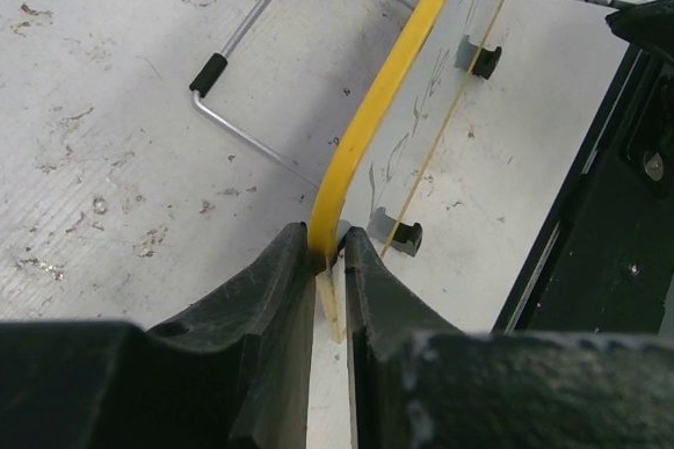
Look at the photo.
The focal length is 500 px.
[request] Report the depth value at the black strip at 211,71. Use a full sentence.
[reply] Looking through the camera, the black strip at 211,71 is about 295 mm away.
[request] sideways offset the black strip at 211,71 vs gripper
Use a full sentence.
[reply] The horizontal offset in the image from the tool tip to the black strip at 211,71 is 75 mm to the left.
